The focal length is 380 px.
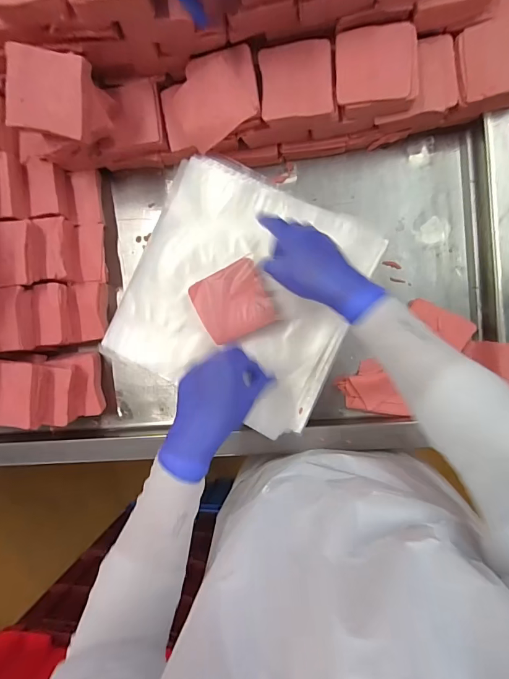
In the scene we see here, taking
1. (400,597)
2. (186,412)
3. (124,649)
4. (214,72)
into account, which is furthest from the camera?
(214,72)

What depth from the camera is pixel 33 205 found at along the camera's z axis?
557 mm

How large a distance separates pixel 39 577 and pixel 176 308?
184.7cm

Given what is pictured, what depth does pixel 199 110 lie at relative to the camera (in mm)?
492

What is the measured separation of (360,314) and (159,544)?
0.943ft

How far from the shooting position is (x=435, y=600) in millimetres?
192

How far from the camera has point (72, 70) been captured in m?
0.443

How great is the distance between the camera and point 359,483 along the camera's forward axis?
337 mm

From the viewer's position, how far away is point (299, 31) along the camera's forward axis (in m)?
0.477

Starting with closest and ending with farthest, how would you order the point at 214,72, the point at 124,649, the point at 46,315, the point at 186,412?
the point at 124,649 → the point at 186,412 → the point at 214,72 → the point at 46,315

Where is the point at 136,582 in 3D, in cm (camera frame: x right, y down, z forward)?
(-10.5, 21.4, 33.0)

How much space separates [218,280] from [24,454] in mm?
1649

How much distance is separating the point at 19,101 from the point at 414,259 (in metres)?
0.546

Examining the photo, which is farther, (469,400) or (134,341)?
(134,341)

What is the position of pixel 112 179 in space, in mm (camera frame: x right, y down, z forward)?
(-225, -253, 601)

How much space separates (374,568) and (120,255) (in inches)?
21.71

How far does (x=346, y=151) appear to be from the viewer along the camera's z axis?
1.815ft

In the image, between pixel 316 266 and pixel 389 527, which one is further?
pixel 316 266

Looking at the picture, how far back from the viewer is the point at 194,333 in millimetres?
497

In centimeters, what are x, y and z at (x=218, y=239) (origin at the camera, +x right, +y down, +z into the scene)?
(-5.0, -13.8, 52.2)

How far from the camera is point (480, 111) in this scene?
488mm

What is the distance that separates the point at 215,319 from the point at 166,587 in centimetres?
29.5

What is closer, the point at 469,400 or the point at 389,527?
the point at 389,527
